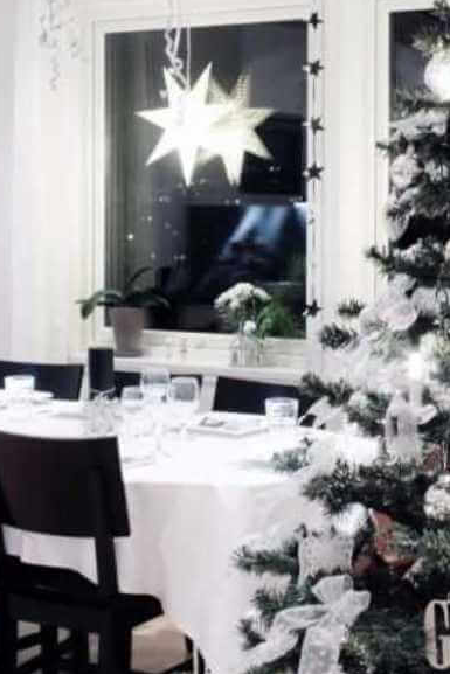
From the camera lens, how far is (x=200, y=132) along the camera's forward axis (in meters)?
5.95

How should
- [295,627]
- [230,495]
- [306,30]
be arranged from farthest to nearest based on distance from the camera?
1. [306,30]
2. [230,495]
3. [295,627]

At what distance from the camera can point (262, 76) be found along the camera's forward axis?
5819 millimetres

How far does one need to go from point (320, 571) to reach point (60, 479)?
1.30 meters

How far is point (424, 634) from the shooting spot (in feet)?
5.84

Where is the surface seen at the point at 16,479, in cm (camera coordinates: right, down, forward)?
(-50, 34, 318)

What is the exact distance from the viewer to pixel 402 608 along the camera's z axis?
1861 millimetres

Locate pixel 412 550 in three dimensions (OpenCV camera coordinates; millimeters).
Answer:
(252, 288, 1799)

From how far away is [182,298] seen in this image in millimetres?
6019

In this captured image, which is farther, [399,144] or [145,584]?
[145,584]

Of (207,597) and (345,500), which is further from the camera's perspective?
(207,597)

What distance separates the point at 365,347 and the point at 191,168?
413cm

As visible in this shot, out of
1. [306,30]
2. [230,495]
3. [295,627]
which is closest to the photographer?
[295,627]

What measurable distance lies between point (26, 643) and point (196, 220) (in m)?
2.64

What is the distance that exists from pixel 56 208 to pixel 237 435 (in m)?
2.58

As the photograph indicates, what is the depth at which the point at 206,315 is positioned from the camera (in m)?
5.97

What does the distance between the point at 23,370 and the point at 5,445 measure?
5.81ft

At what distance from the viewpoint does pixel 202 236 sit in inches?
235

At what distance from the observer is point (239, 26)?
5867 millimetres

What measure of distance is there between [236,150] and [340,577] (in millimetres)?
4194

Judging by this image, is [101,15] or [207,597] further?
[101,15]

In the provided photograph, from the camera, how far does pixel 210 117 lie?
19.5 ft

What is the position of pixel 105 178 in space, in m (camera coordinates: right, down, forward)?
(-0.56, -0.74, 6.17)
